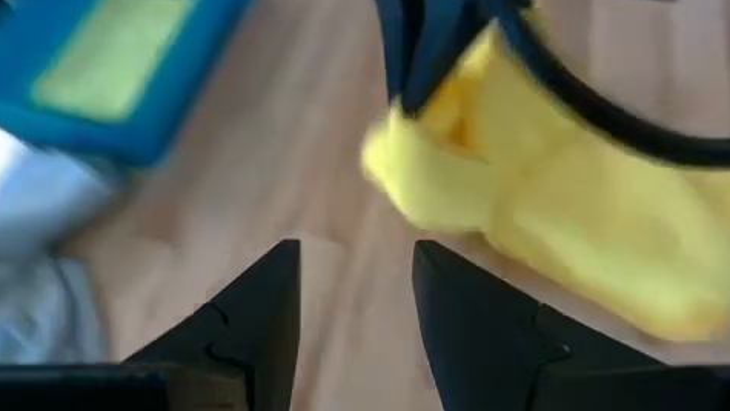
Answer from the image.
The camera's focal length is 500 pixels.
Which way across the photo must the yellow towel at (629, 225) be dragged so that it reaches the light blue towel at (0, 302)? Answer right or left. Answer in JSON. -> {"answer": "left"}
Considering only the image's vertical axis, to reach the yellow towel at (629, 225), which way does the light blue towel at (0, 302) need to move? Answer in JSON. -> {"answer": "up"}
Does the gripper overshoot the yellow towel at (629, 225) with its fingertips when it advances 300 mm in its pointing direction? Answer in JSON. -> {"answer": true}
